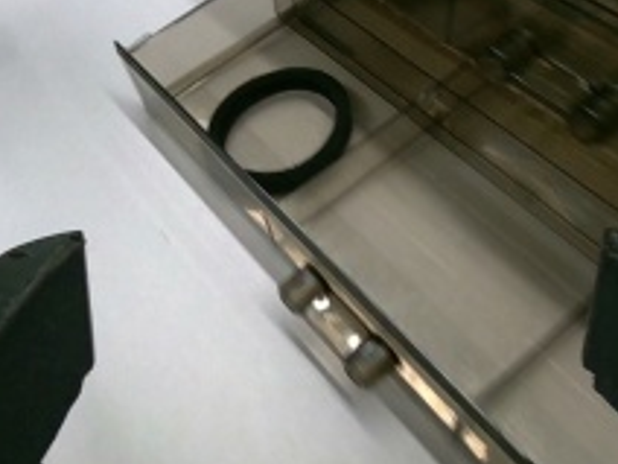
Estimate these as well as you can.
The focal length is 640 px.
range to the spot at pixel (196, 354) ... 17.5 cm
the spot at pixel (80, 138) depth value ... 22.3 cm
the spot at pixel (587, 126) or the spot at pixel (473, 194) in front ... the spot at pixel (587, 126)
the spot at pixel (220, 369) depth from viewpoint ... 17.2 cm
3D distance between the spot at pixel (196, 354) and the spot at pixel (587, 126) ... 11.3 cm
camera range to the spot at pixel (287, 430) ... 16.2 cm
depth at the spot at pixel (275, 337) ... 17.6 cm
